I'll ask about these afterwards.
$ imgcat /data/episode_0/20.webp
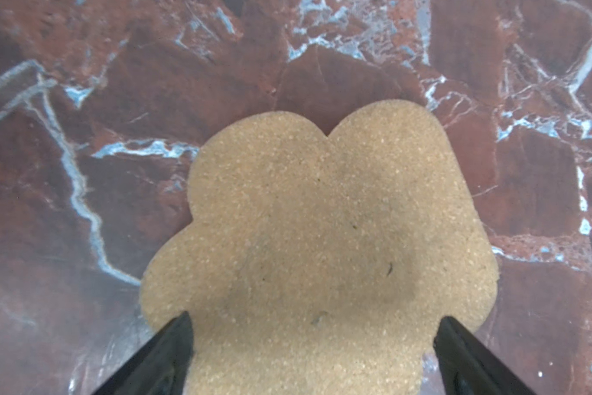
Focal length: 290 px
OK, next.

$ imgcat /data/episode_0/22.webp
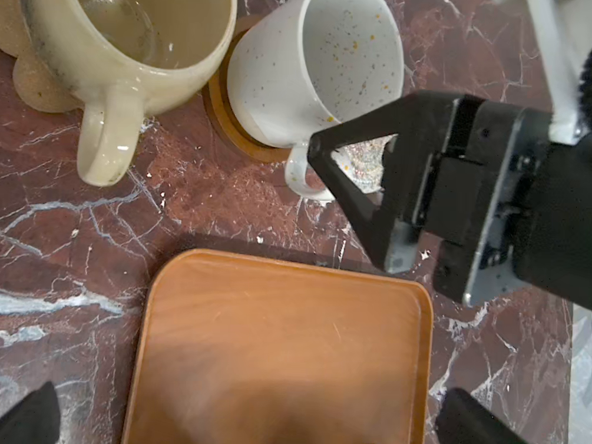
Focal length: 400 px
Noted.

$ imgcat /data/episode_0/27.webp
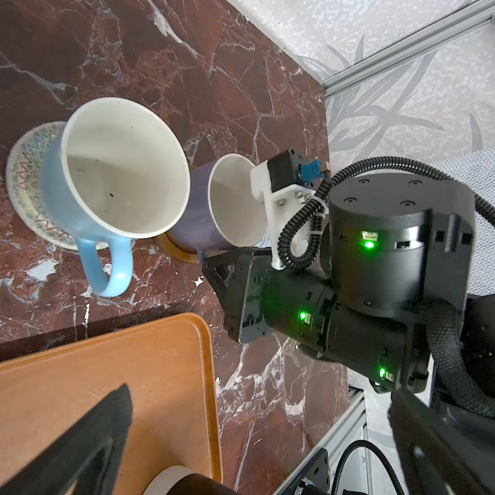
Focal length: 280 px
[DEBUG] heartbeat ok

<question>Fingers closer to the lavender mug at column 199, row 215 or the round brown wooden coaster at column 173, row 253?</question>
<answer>lavender mug</answer>
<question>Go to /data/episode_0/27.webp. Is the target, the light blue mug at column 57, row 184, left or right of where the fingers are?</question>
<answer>left</answer>
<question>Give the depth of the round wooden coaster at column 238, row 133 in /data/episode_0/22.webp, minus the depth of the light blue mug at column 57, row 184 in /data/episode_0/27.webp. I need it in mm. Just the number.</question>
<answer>138</answer>
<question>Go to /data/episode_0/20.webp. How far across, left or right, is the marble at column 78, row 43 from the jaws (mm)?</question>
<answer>left 78</answer>
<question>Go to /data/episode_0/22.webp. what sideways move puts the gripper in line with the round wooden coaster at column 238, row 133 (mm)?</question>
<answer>left 3</answer>
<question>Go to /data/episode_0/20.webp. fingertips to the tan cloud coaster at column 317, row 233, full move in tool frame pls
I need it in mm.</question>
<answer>right 2 / up 22 / forward 21</answer>
